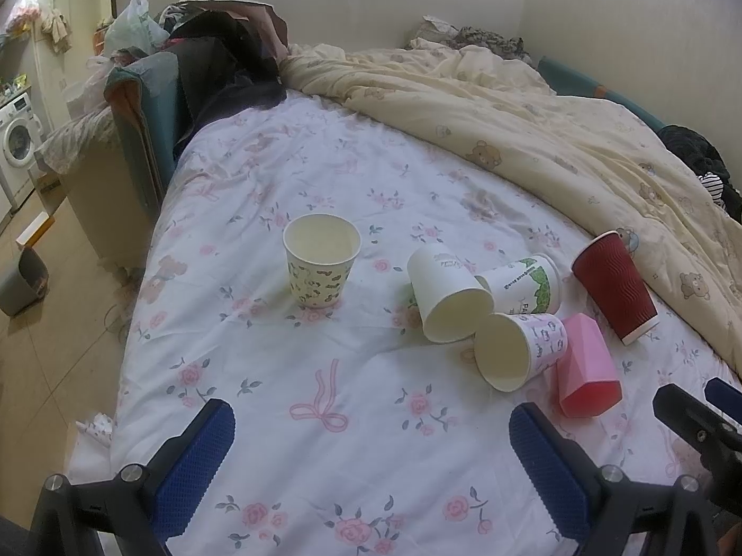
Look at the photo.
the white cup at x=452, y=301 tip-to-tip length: 9.4 cm
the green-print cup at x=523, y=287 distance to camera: 28.9 cm
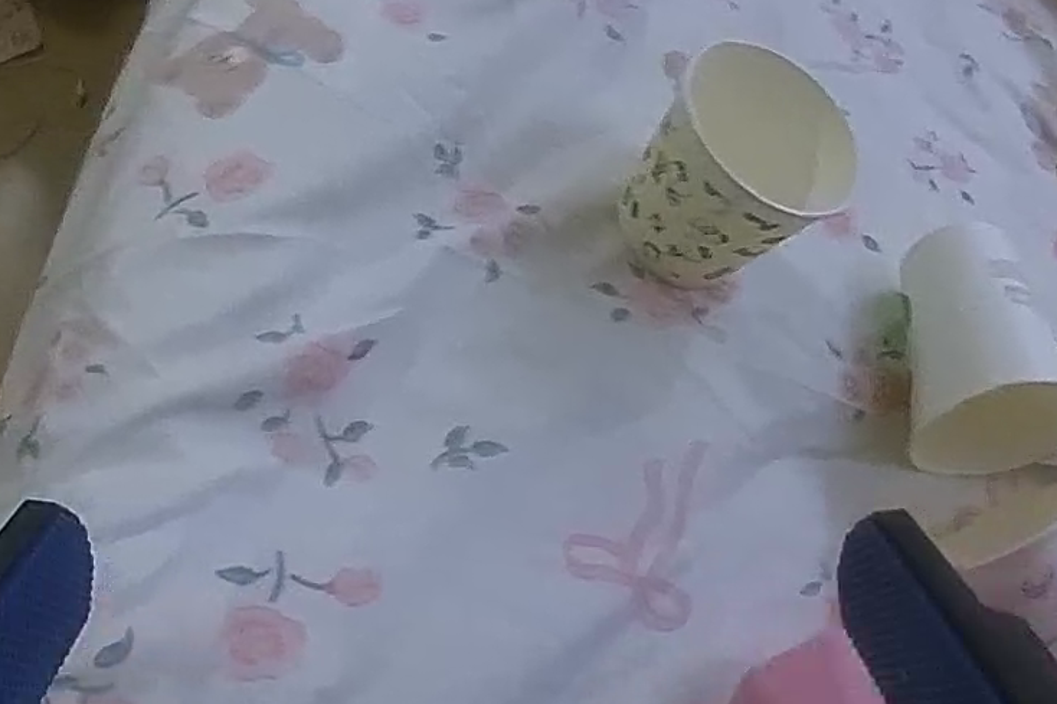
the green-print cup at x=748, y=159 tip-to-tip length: 8.7 cm
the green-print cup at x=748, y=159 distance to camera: 26.8 cm
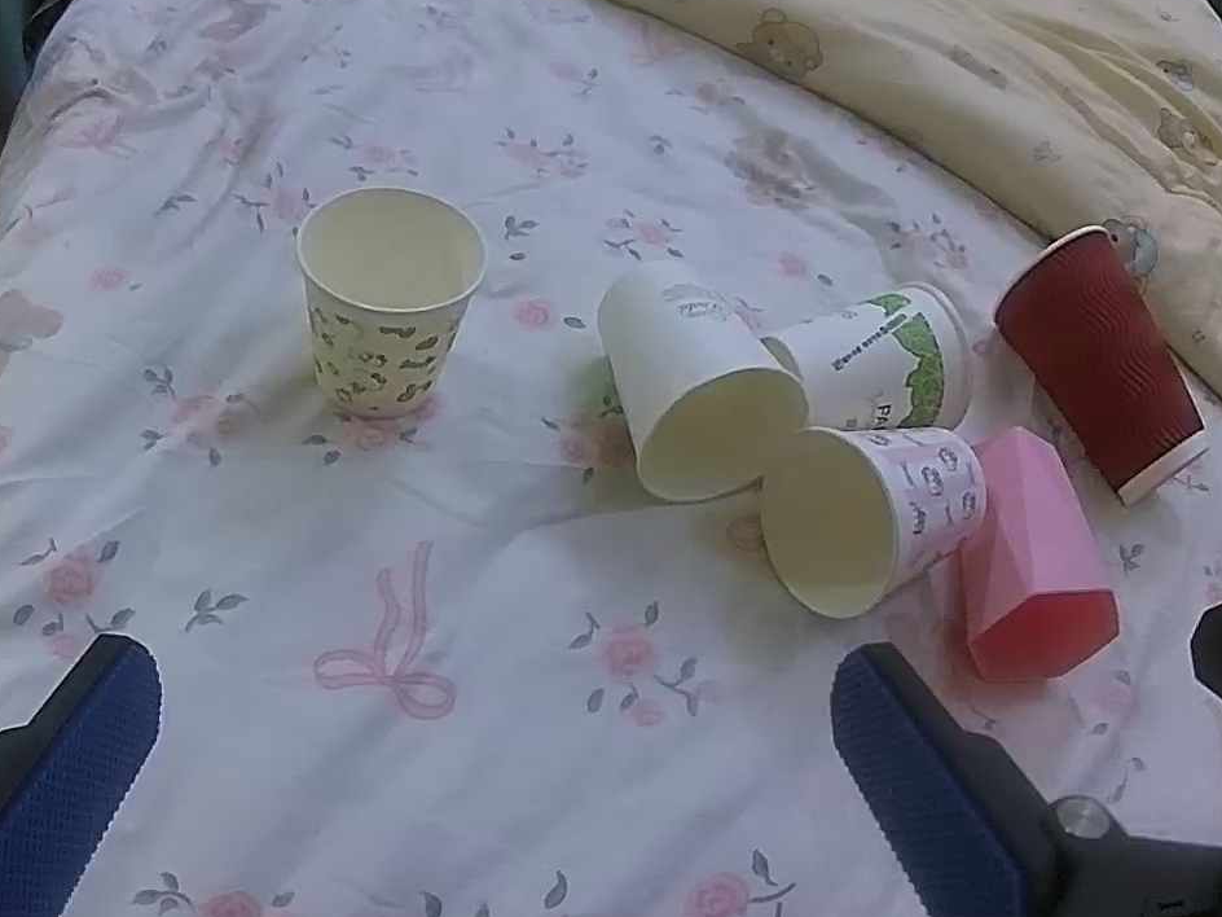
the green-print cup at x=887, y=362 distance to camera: 29.0 cm
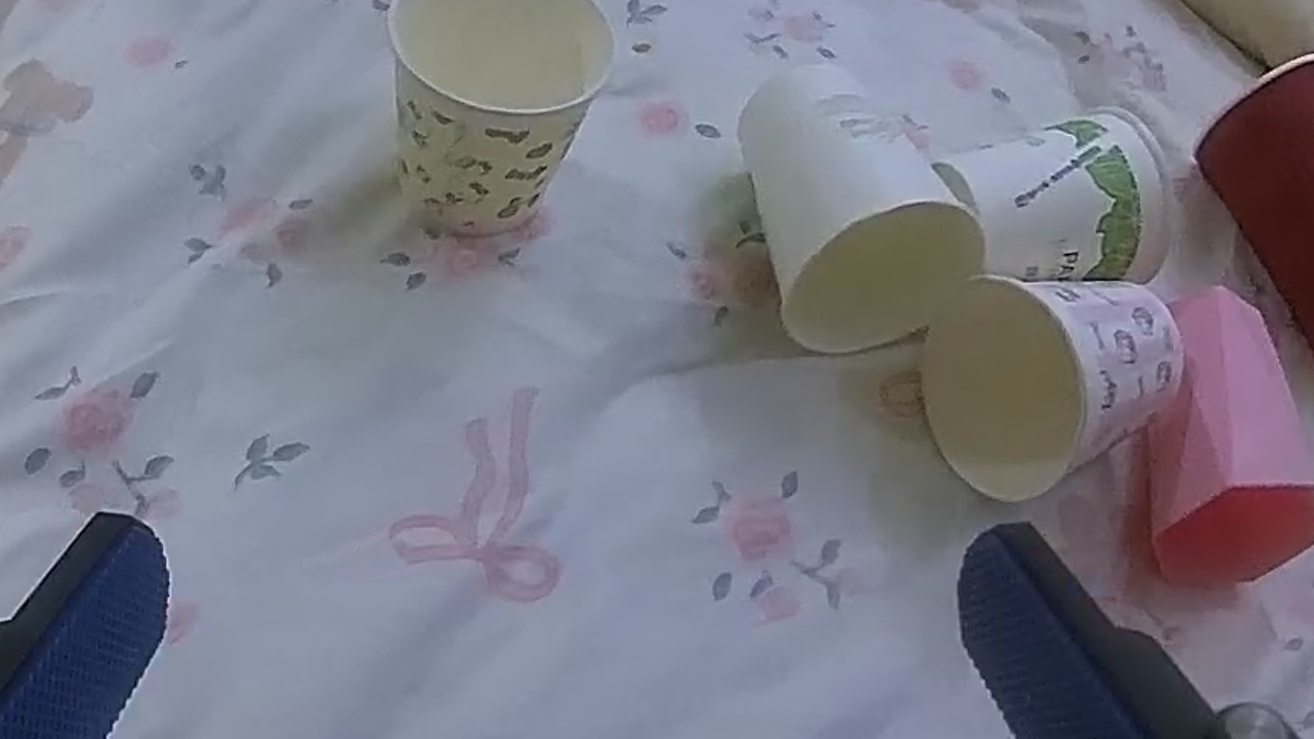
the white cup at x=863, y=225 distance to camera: 26.0 cm
